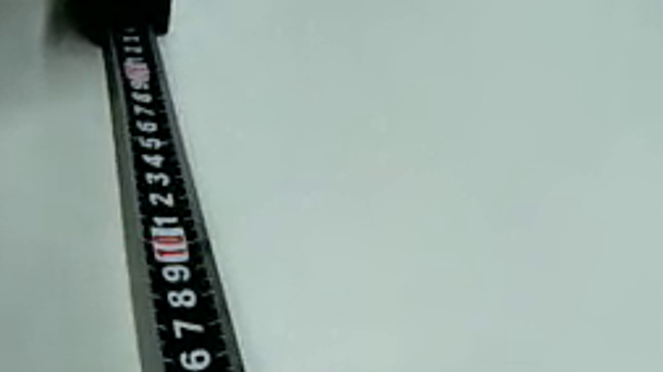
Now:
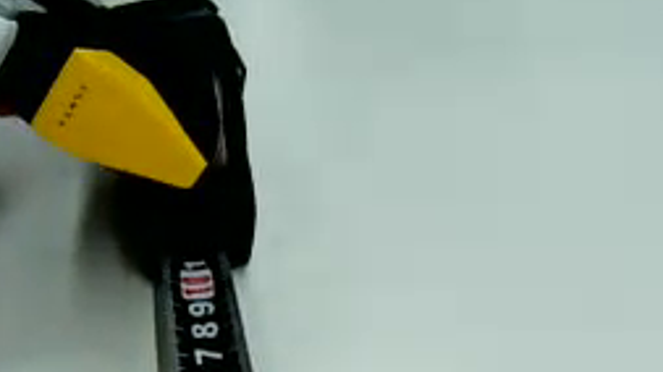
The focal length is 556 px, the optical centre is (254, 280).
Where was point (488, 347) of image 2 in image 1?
[350, 66]
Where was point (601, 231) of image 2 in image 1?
[453, 12]
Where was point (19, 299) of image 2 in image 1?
out of view
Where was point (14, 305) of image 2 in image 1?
out of view
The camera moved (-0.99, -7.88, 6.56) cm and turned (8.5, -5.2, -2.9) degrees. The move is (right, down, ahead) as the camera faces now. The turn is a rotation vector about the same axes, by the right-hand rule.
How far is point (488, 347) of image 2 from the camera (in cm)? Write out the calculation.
Match in image 1: (350, 66)
Lens distortion: too large to triangulate
Depth by eye ≈ 17.1 cm
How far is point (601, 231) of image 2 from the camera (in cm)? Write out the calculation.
Match in image 1: (453, 12)
Lens distortion: too large to triangulate
Depth by eye ≈ 20.4 cm
